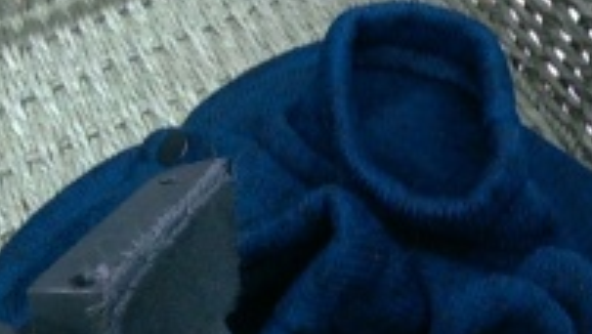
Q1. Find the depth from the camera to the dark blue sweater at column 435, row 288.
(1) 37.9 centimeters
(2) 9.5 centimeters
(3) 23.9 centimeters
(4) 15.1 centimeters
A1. 4

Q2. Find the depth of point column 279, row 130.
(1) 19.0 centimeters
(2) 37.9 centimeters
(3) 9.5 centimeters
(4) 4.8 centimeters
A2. 1

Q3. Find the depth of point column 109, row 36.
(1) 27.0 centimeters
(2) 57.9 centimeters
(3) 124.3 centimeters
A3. 1

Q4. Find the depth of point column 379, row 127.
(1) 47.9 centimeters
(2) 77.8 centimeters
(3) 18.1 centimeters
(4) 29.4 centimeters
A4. 3

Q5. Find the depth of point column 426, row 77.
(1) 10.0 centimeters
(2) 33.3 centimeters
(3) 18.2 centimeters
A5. 3

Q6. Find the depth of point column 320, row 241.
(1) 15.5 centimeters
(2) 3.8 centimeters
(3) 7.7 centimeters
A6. 1

